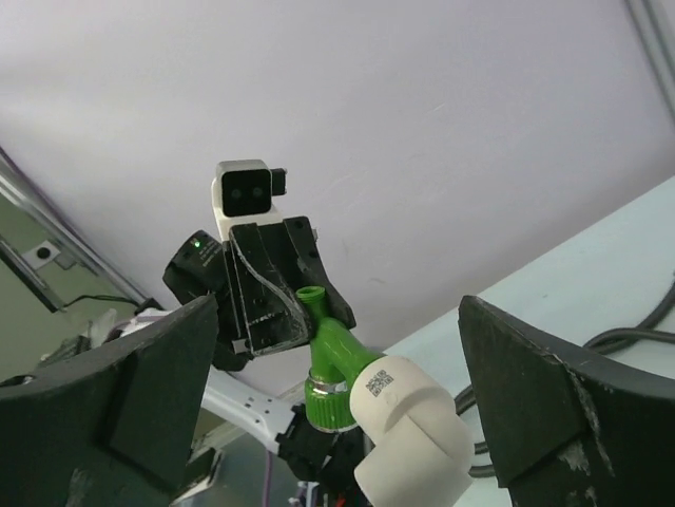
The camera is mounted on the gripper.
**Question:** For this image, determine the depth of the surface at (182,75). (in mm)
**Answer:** That's 681 millimeters.

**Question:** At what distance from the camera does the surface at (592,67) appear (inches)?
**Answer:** Roughly 26.3 inches from the viewpoint.

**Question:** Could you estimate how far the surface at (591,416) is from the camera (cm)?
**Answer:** I'd estimate 7.0 centimeters.

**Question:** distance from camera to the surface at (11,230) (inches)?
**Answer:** Approximately 30.3 inches.

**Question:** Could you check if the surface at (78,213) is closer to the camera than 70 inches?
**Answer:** Yes.

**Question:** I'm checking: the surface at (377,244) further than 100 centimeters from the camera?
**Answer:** No.

